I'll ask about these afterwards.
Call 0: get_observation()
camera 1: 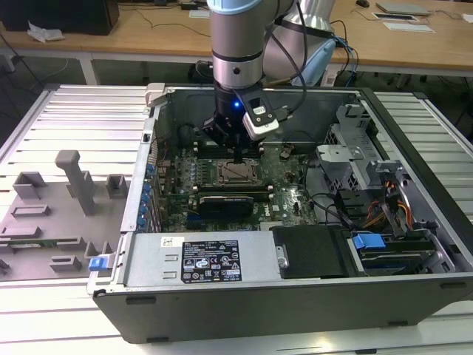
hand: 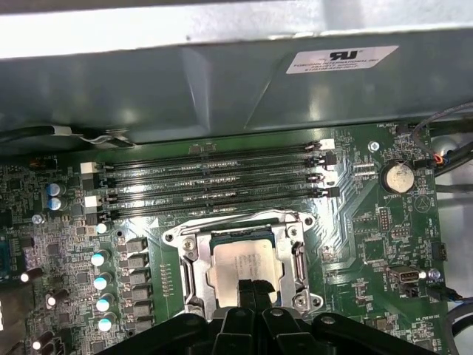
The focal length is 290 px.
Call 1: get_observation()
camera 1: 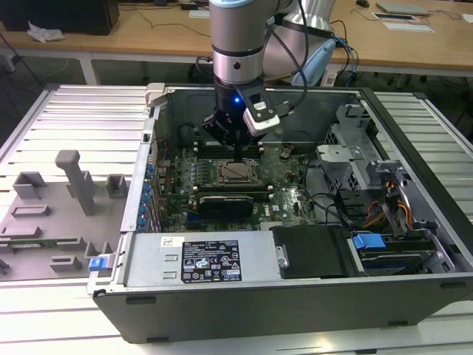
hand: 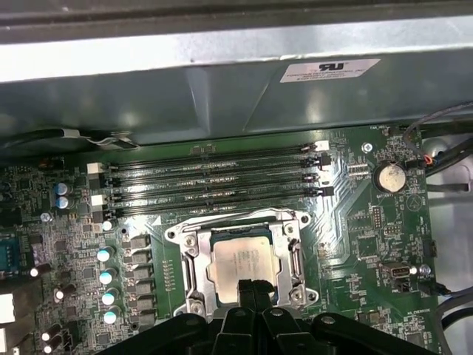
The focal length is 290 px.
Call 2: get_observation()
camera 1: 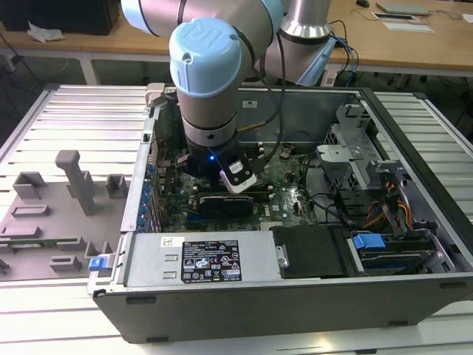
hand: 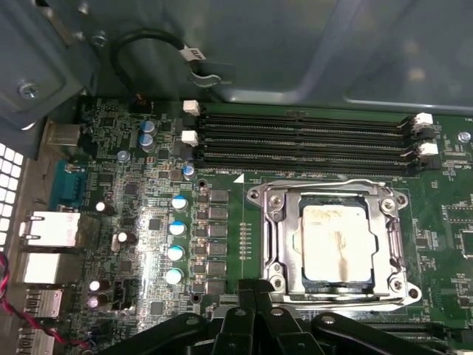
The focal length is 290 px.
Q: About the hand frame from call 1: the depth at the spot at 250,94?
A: 0.116 meters
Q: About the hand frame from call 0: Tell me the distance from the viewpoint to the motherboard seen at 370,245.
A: 0.204 meters
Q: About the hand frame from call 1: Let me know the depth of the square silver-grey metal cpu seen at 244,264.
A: 0.198 meters
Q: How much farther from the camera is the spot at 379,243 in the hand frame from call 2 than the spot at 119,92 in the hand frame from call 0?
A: 0.068 meters
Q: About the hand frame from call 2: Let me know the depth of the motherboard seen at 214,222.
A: 0.174 meters
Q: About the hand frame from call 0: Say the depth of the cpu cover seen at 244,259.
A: 0.189 meters
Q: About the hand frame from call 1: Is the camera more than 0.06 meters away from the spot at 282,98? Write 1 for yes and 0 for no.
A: 1
